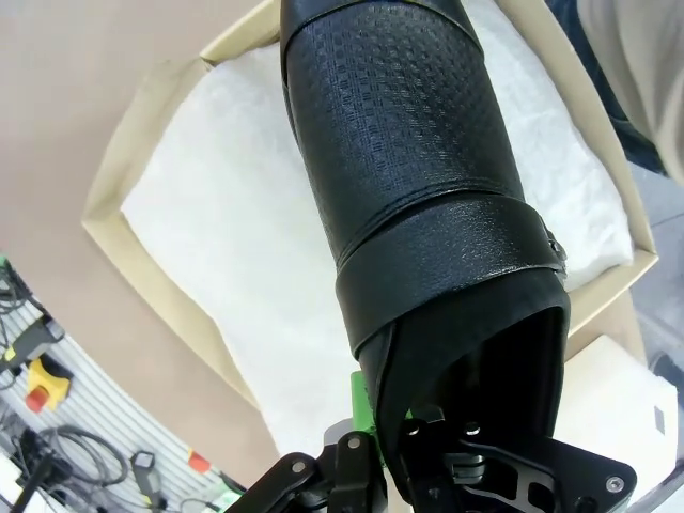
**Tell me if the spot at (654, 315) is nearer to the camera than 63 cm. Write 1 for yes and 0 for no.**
0

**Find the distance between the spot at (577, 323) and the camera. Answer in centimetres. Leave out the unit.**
27.9

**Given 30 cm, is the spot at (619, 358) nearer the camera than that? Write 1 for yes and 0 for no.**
0

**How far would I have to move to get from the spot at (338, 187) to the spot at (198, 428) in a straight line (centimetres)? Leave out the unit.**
47.7

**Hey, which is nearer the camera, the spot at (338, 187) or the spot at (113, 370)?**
spot at (338, 187)

